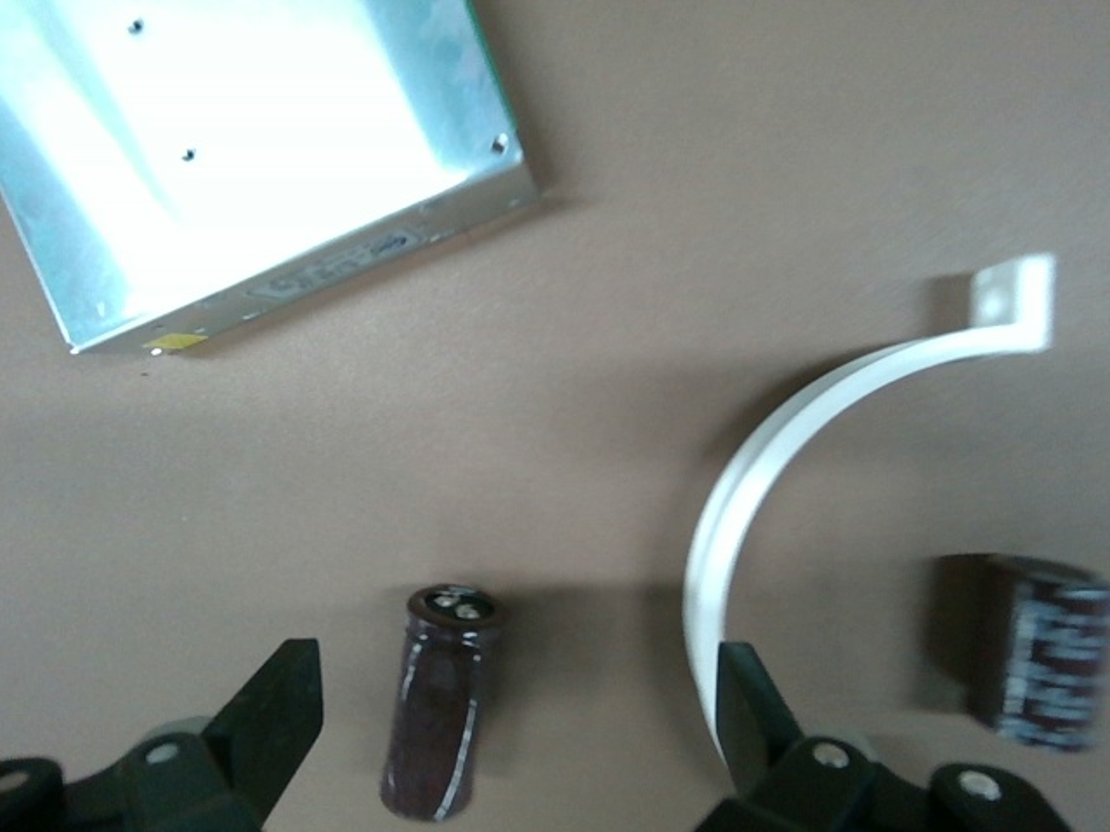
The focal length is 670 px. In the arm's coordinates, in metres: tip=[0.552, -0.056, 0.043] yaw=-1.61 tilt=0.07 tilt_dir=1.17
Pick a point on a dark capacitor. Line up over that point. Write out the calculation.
Dark capacitor: pixel (443, 699)
Where the gripper would land: (538, 608)
Offset right in the picture ≈ -0.025 m
Offset up in the picture ≈ -0.018 m
Picture right, in the arm's axes = (cos(yaw), sin(yaw)) = (cos(-1.61), sin(-1.61)) = (-0.039, -0.999)
Picture up, in the arm's axes = (-sin(yaw), cos(yaw)) = (0.999, -0.039)
Move = offset right * picture right + offset up * picture up = -0.025 * (-0.039, -0.999) + (-0.018) * (0.999, -0.039) = (-0.017, 0.026) m
Goal = tip + move = (0.552, -0.056) + (-0.017, 0.026) = (0.535, -0.030) m
Distance to move = sqrt((-0.017)^2 + 0.026^2) = 0.031 m
Lined up to begin with (within 0.02 m)? 0.031 >= 0.02, so no
